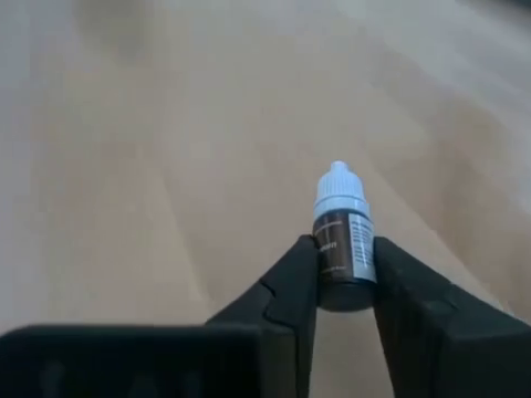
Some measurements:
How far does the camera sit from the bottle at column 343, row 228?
3.9 in
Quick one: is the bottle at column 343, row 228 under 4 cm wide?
yes
